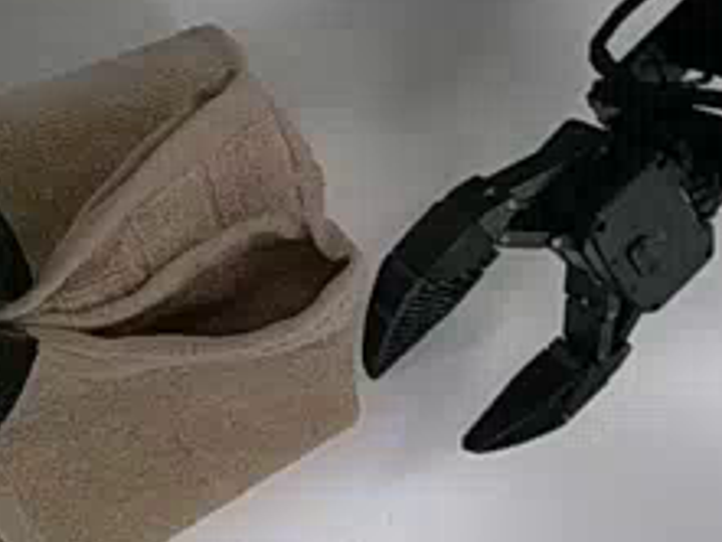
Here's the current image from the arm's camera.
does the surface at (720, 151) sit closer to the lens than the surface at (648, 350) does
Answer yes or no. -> Yes
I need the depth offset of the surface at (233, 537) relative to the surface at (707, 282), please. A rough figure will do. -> I'd say -21 centimeters.
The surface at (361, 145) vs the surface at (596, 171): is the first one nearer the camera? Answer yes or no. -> No
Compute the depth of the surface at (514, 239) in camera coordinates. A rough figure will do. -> About 32 centimeters from the camera.
